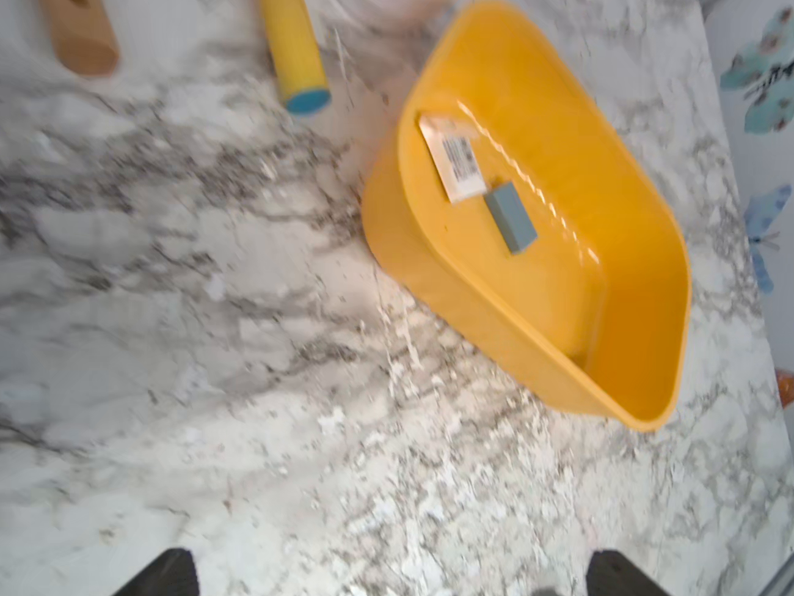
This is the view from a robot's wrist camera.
Query: hand lined up w/ the blue-grey eraser at [506, 208] to within 2 inches?
Result: no
Query: Across and up/down, how far is the barcode at [457, 147] from where the TCP is pointing in inches? Answer in a sentence.
Result: To line the gripper up with the barcode at [457, 147], it should move 2 inches to the right and 3 inches up.
Query: If I wanted my jaws lined up with the yellow storage box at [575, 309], how far would I slide sideways in inches? Answer in a sentence.
Result: Lining my fingers up with the yellow storage box takes a sideways move of 6 inches to the right.
Query: Along the line the hand is pointing, how far ahead of the fingertips does the yellow storage box lie in inches? Answer in a sentence.
Result: The forward distance from the fingertips along the gripper's pointing direction to the yellow storage box is 10 inches.
